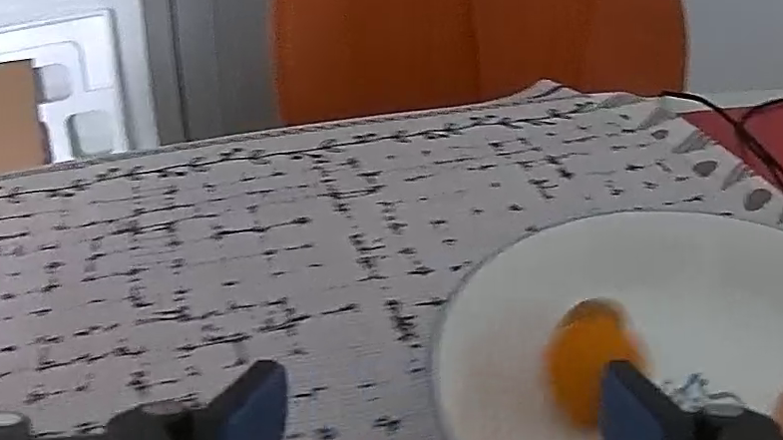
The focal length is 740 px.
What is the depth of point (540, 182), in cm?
41.2
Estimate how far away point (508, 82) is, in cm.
78.9
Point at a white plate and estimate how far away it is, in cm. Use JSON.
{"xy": [733, 304], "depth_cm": 30.1}
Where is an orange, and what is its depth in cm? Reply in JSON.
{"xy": [594, 335], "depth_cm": 25.0}
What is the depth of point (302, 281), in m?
0.33
